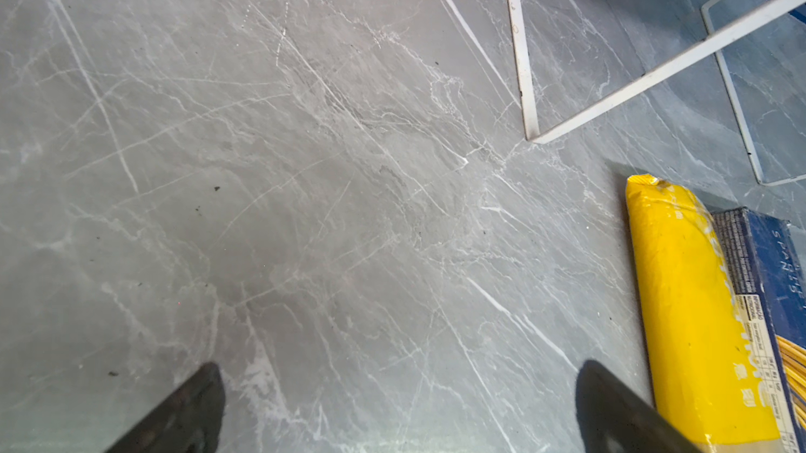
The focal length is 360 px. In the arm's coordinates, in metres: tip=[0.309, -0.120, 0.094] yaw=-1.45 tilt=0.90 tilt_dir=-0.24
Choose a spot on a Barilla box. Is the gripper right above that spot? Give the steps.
Barilla box: pixel (787, 343)
Going straight down, the gripper lands at: (326, 360)
Offset right in the picture ≈ 0.295 m
Offset up in the picture ≈ -0.001 m
Picture right, in the arm's axes = (cos(yaw), sin(yaw)) = (cos(-1.45), sin(-1.45)) = (0.121, -0.993)
Picture up, in the arm's axes = (-sin(yaw), cos(yaw)) = (0.993, 0.121)
Move = offset right × picture right + offset up × picture up = 0.295 × (0.121, -0.993) + (-0.001) × (0.993, 0.121) = (0.035, -0.293) m
Target = tip + move = (0.309, -0.120) + (0.035, -0.293) = (0.344, -0.413) m
Distance to move = √(0.035² + (-0.293)²) = 0.295 m
Lined up (within 0.02 m)? 0.295 ≥ 0.02, so no
